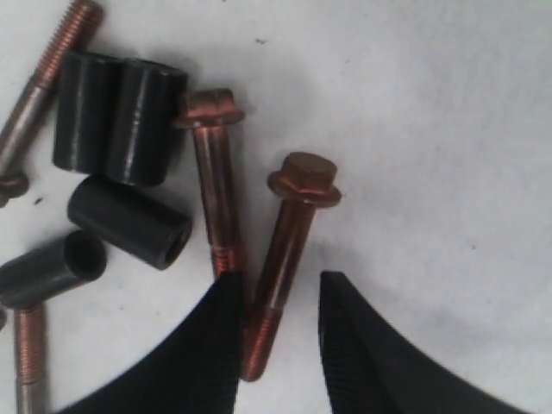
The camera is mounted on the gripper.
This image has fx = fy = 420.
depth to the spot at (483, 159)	4 in
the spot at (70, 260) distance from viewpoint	5 in
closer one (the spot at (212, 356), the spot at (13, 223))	the spot at (212, 356)
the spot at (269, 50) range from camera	5 in
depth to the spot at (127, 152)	5 in
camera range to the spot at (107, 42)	5 in
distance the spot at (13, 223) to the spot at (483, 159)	6 in
